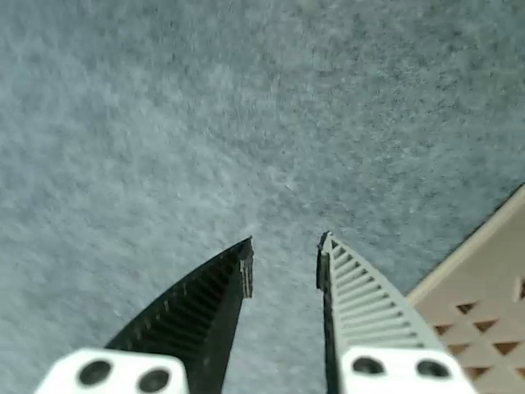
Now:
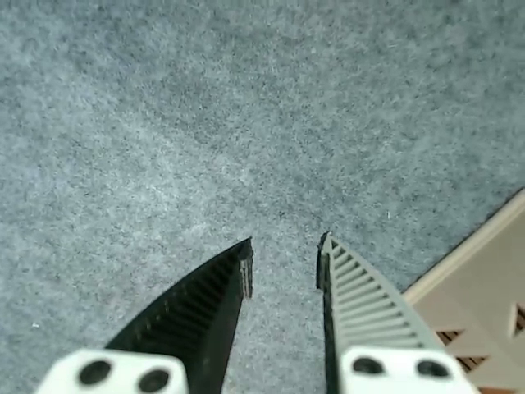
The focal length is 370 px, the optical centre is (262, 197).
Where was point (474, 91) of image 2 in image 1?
[477, 104]
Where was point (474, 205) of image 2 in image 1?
[483, 199]
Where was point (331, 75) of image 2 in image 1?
[357, 98]
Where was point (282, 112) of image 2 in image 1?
[319, 130]
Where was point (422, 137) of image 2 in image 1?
[436, 144]
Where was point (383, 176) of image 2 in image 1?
[404, 177]
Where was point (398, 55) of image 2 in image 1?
[412, 79]
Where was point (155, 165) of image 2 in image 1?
[216, 177]
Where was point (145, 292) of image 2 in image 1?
hidden
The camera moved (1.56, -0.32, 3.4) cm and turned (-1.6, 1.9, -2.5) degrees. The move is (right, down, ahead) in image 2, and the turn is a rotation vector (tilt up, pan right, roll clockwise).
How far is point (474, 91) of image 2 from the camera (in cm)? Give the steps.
Same point in image 1: (477, 104)
Lens distortion: small
Corrected for the turn = (477, 104) rotated by (1.6, -1.9, 2.5) degrees = (466, 104)
Shift in y = 104 - 91 = 13 px
Pixels from centre = 104 - 197 = -93 px
Depth = (focal length * move down - pixels from centre * move ahead) / shift = (370 * (-0.32) - (-93) * 3.4) / 13 = (-118.4 - (-316.2)) / 13 = 197.8 / 13 = 15.2 cm
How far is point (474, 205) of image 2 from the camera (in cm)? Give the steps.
Same point in image 1: (483, 199)
Lens distortion: small
Corrected for the turn = (483, 199) rotated by (1.6, -1.9, 2.5) degrees = (467, 198)
Shift in x = 467 - 474 = -7 px, too small to triangulate
Depth by eye ≈ 16.3 cm
